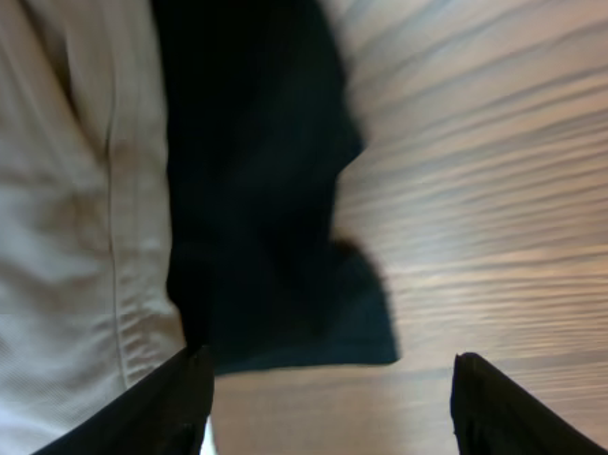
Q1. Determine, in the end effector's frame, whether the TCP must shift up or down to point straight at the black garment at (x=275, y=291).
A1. Down.

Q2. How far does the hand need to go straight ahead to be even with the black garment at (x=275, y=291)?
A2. 9.6 centimeters forward.

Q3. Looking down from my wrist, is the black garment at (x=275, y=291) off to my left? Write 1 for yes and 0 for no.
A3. 1

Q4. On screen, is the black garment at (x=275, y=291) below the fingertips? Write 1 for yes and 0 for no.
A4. 0.

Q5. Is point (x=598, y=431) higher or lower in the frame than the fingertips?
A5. Lower.

